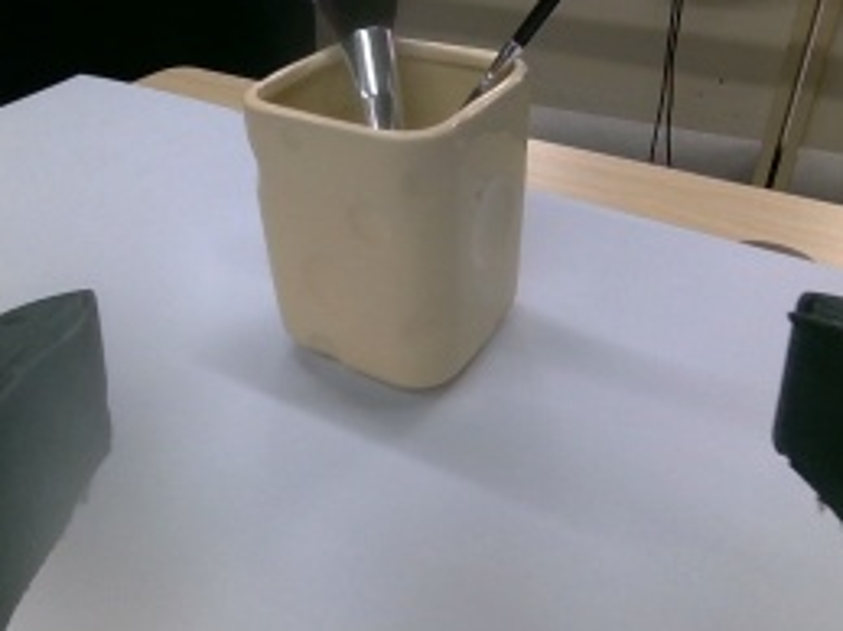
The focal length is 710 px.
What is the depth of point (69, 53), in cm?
136.6
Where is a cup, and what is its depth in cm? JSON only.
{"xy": [395, 226], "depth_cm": 22.2}
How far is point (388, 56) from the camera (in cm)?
26.5
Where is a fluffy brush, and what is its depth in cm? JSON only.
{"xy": [353, 14], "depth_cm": 26.4}
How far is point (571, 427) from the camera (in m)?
0.253
